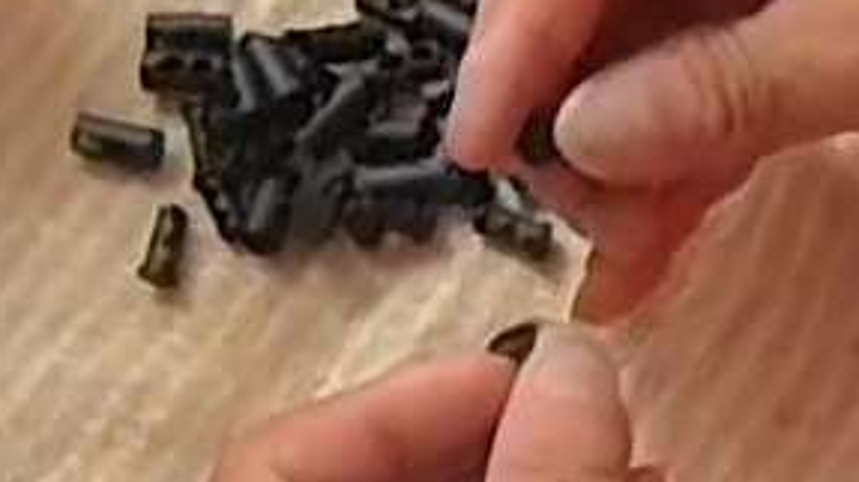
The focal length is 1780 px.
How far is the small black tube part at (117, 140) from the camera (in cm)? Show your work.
Edges: (69, 135), (166, 152)
Real size ≈ 2.1 cm
Size in pixels = √((166 - 69)² + (152 - 135)²) = 98 px
Distance from the camera = focal length · real size / size in pixels = 1780 · 2.1 / 98 = 38.1 cm
